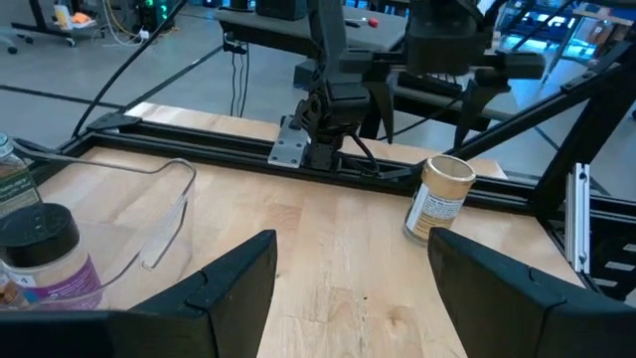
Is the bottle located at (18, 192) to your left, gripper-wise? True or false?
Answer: True.
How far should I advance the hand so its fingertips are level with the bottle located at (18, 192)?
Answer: 7.9 inches or so.
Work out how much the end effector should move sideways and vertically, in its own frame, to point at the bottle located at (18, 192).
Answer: It's 12.4 inches left and 2.5 inches down.
